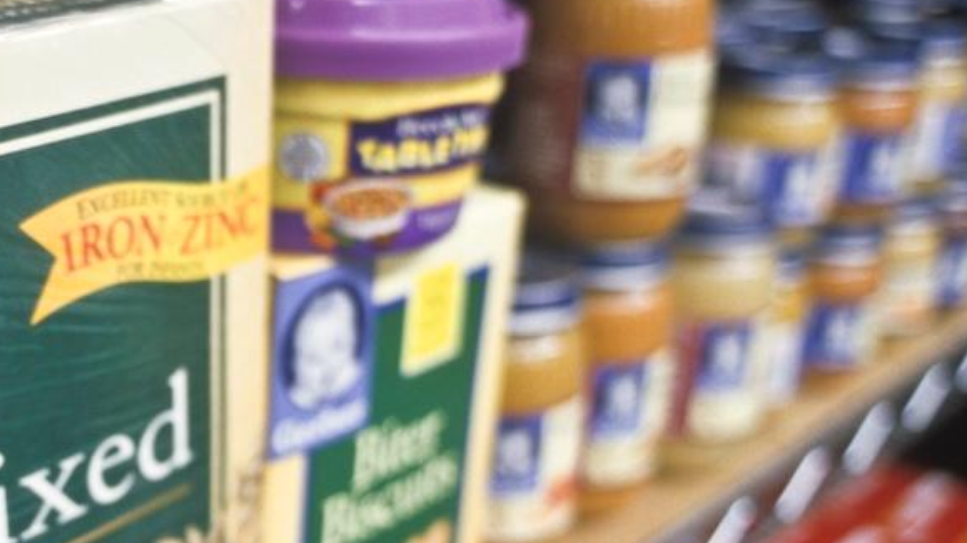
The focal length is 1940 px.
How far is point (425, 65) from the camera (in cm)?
51.6
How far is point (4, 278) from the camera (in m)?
0.429
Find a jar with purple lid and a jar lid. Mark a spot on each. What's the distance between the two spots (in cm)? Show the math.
Jar with purple lid: at (383, 114), depth ≈ 52.1 cm
Jar lid: at (399, 35), depth ≈ 50.9 cm
Difference in the image plane ≈ 1.9 cm
Depth difference = 52.1 - 50.9 = 1.2 cm
Straight-line distance = √(difference in the image plane² + depth difference²) = √(1.9² + 1.2²) = 2.2 cm
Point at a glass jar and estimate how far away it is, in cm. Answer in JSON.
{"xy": [538, 421], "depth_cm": 64.4}
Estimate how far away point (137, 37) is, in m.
0.440
